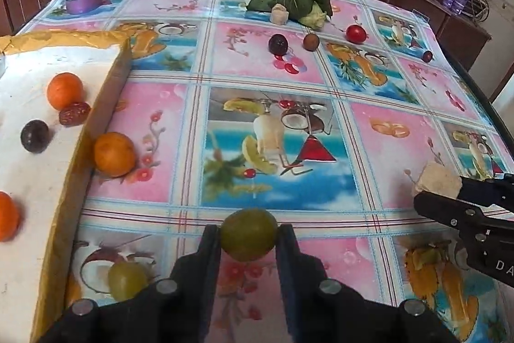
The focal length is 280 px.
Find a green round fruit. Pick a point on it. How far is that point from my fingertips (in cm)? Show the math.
Where the fingertips would meet: pixel (246, 233), depth ≈ 13.1 cm
Green round fruit: pixel (249, 235), depth ≈ 11.3 cm
Ahead = object depth - fingertip depth = 11.3 - 13.1 = -1.8 cm
Right of the fingertips ≈ 0.2 cm
Down from the fingertips ≈ -0.4 cm
Straight-line distance = sqrt(ahead^2 + right^2 + down^2) = sqrt((-1.8)^2 + 0.2^2 + (-0.4)^2) = 1.9 cm
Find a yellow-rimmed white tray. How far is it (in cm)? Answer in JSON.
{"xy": [23, 193], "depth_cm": 16.4}
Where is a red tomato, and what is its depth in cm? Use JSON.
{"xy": [355, 33], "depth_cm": 37.1}
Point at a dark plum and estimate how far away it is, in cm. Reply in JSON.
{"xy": [277, 45], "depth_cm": 30.5}
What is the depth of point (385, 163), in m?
0.24
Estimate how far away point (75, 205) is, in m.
0.15
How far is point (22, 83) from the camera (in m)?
0.23
